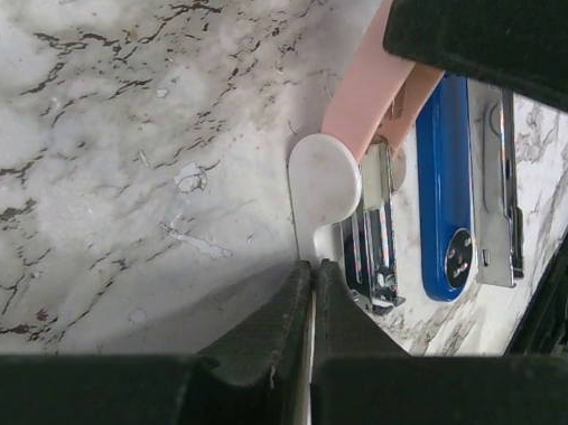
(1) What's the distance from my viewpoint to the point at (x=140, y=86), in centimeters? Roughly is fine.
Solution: 11cm or so.
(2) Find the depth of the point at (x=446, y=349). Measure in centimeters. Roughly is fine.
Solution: I'd estimate 24cm.
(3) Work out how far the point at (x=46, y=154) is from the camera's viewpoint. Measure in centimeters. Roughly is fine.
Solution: Depth: 10cm.
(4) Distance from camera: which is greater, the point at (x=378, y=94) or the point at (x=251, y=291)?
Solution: The more distant is the point at (x=251, y=291).
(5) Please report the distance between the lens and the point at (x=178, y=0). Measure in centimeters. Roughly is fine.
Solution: Approximately 12cm.
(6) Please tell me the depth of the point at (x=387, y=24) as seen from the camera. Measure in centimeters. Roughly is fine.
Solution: Close to 10cm.
